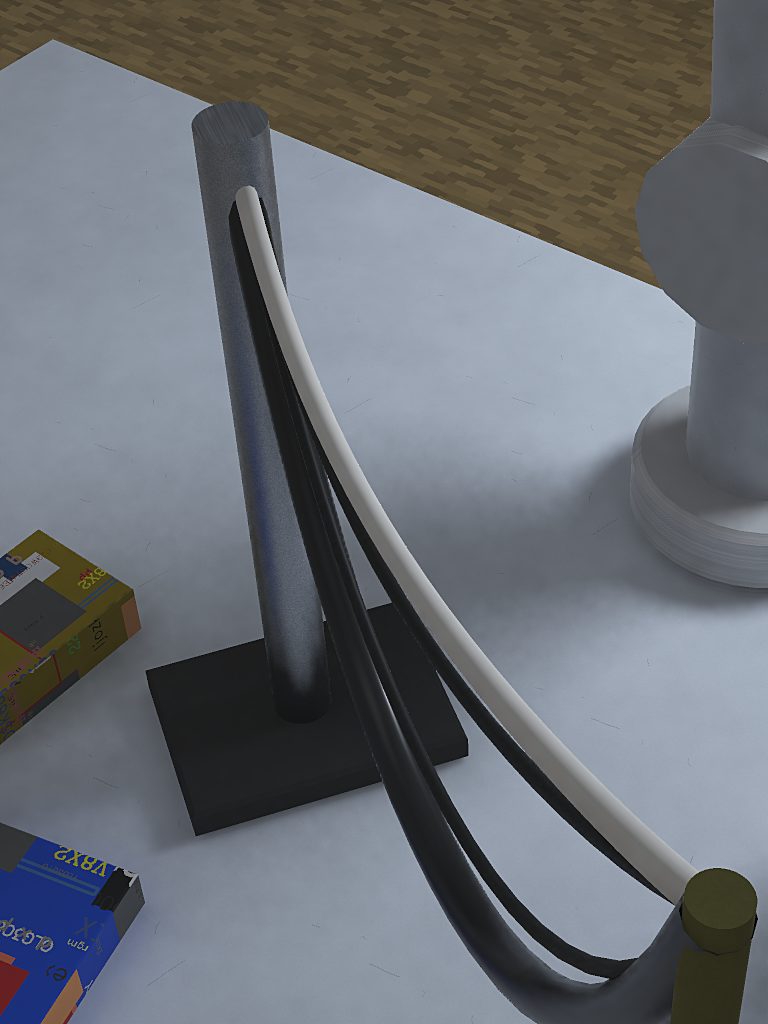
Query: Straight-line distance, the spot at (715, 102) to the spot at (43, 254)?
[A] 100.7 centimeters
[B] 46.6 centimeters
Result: B
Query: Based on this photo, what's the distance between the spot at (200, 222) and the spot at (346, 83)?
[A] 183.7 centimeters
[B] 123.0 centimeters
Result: A
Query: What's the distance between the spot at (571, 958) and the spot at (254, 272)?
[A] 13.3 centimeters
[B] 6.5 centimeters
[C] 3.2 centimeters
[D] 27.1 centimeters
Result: D
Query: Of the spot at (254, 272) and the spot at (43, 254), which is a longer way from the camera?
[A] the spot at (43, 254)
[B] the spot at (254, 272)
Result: A
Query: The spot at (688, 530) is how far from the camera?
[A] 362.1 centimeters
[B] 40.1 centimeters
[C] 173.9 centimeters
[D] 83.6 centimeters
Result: D
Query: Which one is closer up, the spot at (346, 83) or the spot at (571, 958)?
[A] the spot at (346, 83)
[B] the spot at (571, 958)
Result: B
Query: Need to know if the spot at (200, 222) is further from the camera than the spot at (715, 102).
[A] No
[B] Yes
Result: B
